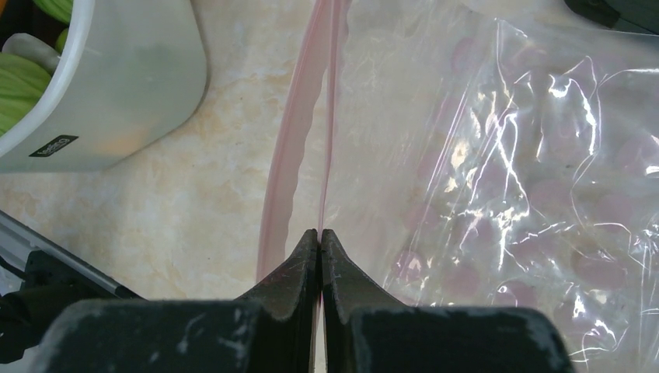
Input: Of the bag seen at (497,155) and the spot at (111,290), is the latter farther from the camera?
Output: yes
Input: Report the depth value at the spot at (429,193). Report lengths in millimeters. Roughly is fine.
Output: 272 mm
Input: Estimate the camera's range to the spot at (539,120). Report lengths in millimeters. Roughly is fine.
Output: 246 mm
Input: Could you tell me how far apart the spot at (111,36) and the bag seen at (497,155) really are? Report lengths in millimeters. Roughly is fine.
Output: 291 mm
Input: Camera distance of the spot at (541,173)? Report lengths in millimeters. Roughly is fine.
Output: 245 mm
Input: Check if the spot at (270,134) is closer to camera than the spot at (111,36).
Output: no
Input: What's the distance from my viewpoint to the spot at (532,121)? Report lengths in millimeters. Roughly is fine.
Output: 248 mm
